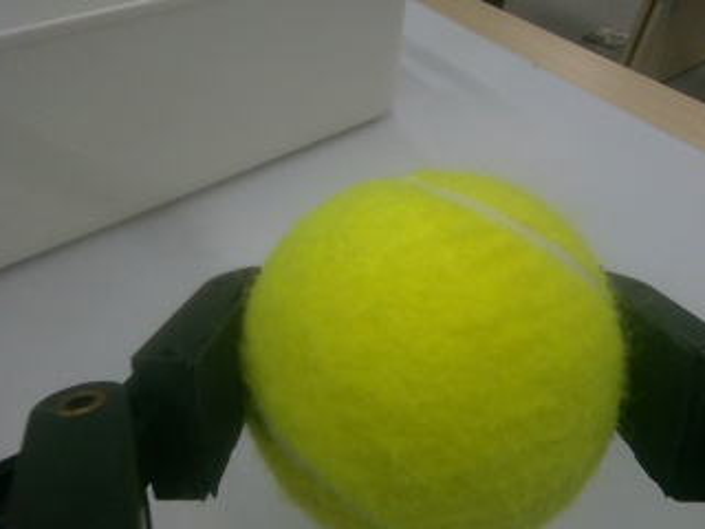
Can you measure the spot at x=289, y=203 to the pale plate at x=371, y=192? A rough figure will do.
Not in the image
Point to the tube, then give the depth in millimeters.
Tube not visible
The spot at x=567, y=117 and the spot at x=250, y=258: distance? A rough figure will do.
224 mm
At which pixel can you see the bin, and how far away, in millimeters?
x=142, y=122, 208 mm
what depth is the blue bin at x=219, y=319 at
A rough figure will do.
Not visible
